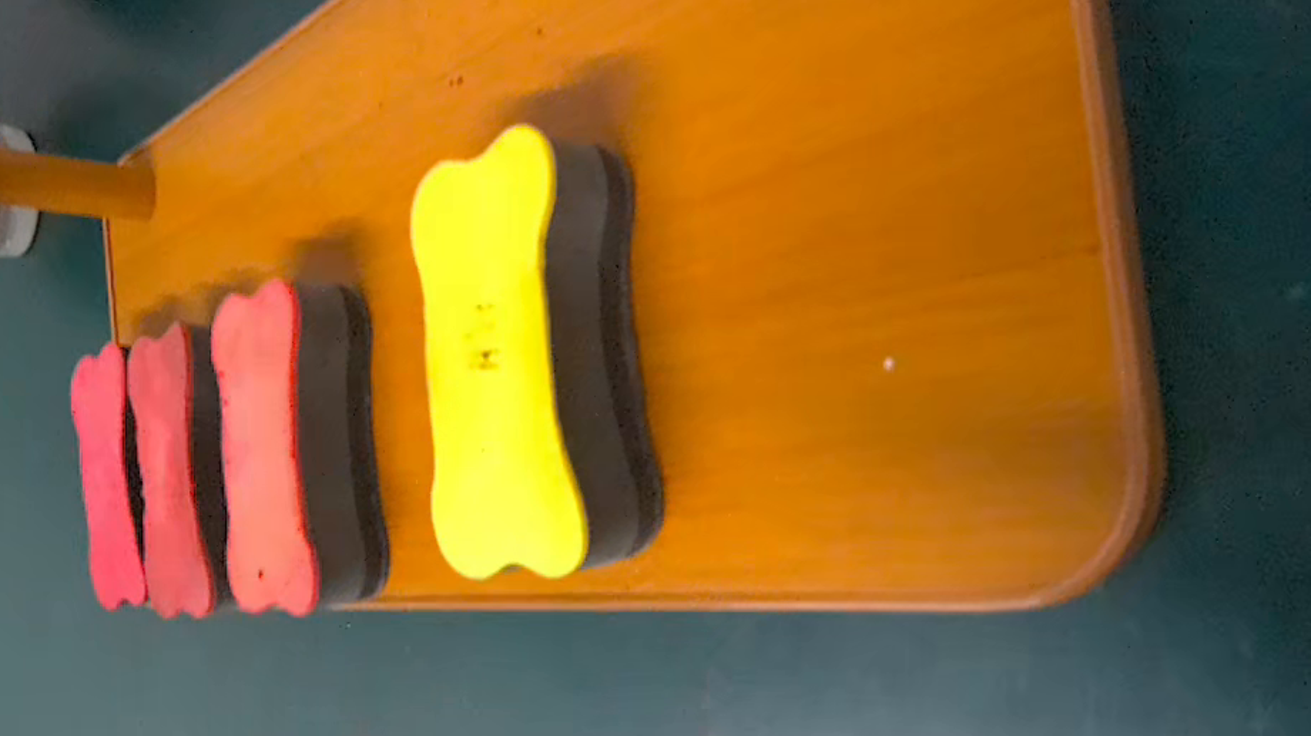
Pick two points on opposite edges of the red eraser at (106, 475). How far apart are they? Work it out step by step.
Physical size ≈ 6.8 cm
Edge pixels: (96, 353), (118, 609)
Size in the image = √((118 − 96)² + (609 − 353)²) = 257 px
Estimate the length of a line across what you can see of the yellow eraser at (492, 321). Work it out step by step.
Physical size ≈ 6.7 cm
Edge pixels: (479, 156), (513, 564)
Size in the image = √((513 − 479)² + (564 − 156)²) = 409 px
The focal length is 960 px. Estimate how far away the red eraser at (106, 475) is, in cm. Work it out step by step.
Depth = focal length × physical size / size in the image = 960 × 6.8 / 257 = 25.4 cm
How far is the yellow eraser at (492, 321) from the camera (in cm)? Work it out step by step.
Depth = focal length × physical size / size in the image = 960 × 6.7 / 409 = 15.7 cm
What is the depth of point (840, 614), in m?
0.156
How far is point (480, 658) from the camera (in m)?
0.213
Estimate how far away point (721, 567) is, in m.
0.160
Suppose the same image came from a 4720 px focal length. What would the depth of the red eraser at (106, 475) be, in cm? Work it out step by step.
Depth = focal length × physical size / size in the image = 4720 × 6.8 / 257 = 124.9 cm
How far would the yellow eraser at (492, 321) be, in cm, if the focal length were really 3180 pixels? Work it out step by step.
Depth = focal length × physical size / size in the image = 3180 × 6.7 / 409 = 52.1 cm
